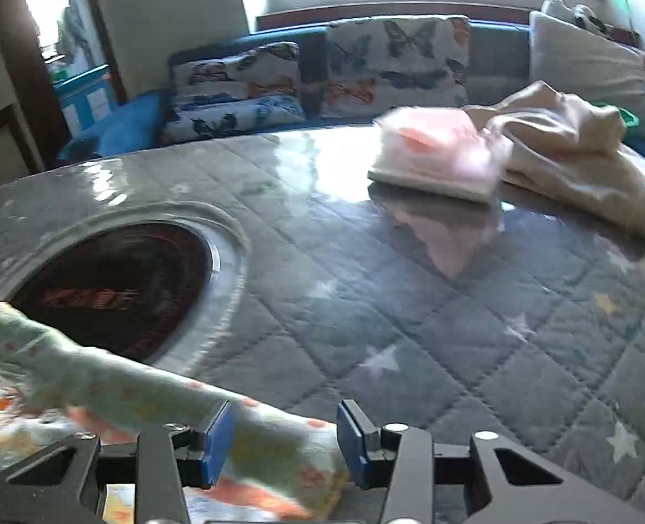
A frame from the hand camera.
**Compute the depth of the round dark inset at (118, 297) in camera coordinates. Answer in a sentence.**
From the look of it, the round dark inset at (118, 297) is 0.313 m from the camera.

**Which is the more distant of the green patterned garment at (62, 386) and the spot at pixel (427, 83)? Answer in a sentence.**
Of the green patterned garment at (62, 386) and the spot at pixel (427, 83), the camera is farther from the spot at pixel (427, 83).

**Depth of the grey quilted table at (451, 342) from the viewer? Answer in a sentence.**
The depth of the grey quilted table at (451, 342) is 0.231 m.

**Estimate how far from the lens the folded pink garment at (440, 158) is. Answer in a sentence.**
The distance between the camera and the folded pink garment at (440, 158) comes out to 0.350 m.

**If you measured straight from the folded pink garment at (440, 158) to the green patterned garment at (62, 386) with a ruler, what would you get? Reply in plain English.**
Straight-line distance, the folded pink garment at (440, 158) to the green patterned garment at (62, 386): 0.344 m.

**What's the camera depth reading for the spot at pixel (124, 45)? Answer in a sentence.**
From the viewpoint of this photo, the spot at pixel (124, 45) is 1.882 m away.

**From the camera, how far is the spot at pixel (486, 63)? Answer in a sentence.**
In camera coordinates, the spot at pixel (486, 63) has a depth of 1.588 m.

